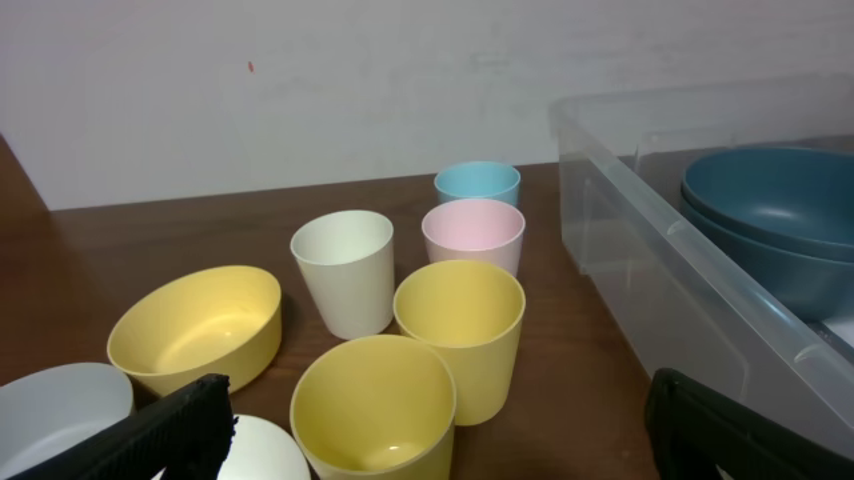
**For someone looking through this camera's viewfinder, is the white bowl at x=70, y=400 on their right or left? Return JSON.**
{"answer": "left"}

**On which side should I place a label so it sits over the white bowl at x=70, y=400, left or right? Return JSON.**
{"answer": "left"}

